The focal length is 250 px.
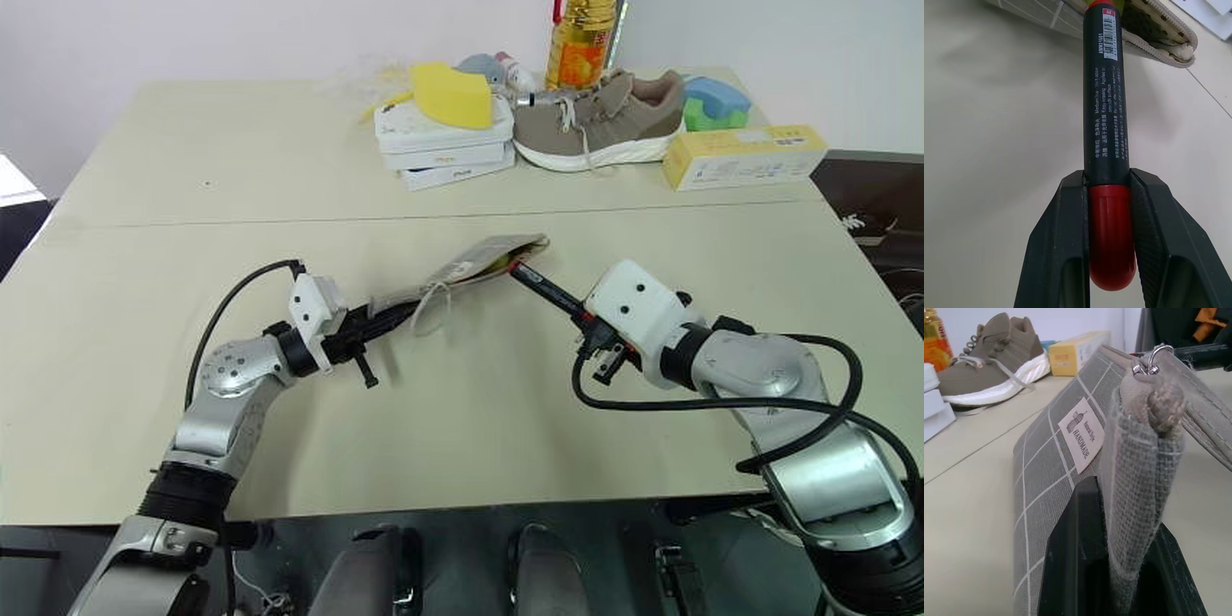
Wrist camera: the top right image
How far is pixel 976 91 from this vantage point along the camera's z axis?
6.66 inches

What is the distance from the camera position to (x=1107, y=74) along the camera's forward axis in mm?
97

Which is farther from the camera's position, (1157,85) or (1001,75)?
(1157,85)

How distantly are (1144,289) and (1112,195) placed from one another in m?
0.028

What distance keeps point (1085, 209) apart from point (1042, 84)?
139 mm

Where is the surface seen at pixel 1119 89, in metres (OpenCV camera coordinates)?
(0.016, -0.025, 0.097)

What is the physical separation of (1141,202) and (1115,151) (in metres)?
0.022

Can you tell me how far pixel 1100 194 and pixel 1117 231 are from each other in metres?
0.013

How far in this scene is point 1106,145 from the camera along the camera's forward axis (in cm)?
8.9

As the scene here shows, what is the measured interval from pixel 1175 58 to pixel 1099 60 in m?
0.064

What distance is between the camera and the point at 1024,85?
183 millimetres

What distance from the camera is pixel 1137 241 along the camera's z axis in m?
0.076

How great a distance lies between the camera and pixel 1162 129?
22.2cm

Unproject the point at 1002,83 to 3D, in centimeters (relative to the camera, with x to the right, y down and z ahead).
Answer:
(-5.2, -4.9, 17.8)

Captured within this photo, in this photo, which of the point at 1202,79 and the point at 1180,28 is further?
the point at 1202,79

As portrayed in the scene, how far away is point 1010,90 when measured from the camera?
0.178 meters

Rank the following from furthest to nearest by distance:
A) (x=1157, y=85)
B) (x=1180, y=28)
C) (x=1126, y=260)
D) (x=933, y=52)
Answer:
(x=1157, y=85)
(x=933, y=52)
(x=1180, y=28)
(x=1126, y=260)

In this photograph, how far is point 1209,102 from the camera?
26.9 cm

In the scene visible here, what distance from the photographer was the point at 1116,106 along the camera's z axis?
0.310 feet

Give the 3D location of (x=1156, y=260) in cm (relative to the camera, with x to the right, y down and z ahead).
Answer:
(1.9, 2.6, 6.1)

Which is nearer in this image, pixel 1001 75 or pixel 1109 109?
pixel 1109 109

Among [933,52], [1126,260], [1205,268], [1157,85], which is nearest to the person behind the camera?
[1205,268]

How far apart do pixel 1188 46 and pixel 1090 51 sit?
6.6 cm
